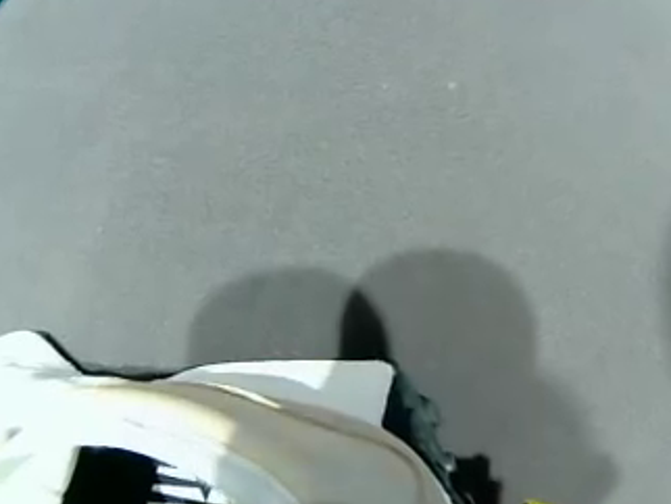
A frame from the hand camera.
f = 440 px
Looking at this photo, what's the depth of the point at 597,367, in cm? Maybe 14.0 cm.
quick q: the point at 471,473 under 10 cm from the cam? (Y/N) N
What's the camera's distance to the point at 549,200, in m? 0.156 m, roughly.
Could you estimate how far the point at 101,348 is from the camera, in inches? It's roughly 6.3 in from the lens.
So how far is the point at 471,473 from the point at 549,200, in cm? That's roughly 10.8 cm.
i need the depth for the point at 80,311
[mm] Looks like 165 mm.
